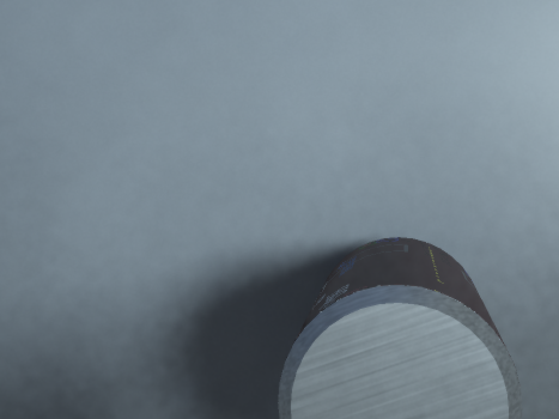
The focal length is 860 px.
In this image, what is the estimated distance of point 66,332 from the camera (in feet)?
1.214

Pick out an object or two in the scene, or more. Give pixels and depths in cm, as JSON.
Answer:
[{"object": "can", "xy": [401, 366], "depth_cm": 22.8}]

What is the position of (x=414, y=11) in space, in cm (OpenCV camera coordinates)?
(5.4, -7.9, 33.9)

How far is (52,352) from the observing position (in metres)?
0.372

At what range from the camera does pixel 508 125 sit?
13.30 inches

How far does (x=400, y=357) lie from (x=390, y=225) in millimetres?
124

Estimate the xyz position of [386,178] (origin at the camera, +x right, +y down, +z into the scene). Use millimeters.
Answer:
(43, -12, 346)

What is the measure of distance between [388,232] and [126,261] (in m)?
0.110

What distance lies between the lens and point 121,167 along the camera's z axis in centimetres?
36.1

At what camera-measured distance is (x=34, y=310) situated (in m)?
0.371

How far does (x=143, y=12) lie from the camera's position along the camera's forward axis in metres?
0.354

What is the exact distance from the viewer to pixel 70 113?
362 mm

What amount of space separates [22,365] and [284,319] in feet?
0.379

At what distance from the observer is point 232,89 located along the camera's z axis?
1.154 feet

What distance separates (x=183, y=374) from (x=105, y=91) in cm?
12.2
